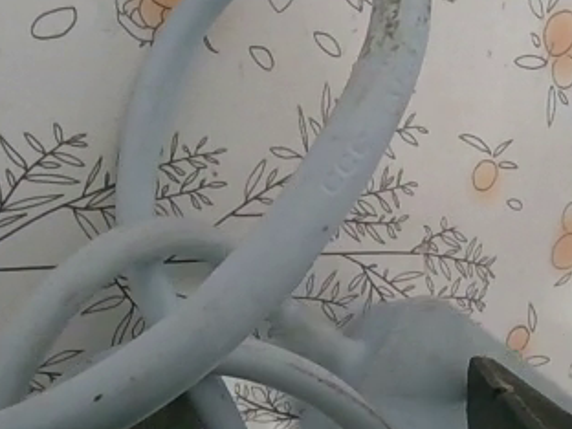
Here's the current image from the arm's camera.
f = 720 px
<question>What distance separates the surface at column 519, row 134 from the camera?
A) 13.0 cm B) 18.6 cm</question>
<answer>B) 18.6 cm</answer>
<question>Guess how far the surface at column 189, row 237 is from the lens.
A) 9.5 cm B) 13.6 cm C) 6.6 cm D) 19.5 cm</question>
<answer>B) 13.6 cm</answer>
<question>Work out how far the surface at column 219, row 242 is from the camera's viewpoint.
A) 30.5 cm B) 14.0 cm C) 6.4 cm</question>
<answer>B) 14.0 cm</answer>
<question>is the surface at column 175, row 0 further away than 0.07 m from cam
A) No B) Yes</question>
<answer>B) Yes</answer>
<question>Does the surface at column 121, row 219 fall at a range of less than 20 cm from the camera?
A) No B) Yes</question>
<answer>B) Yes</answer>
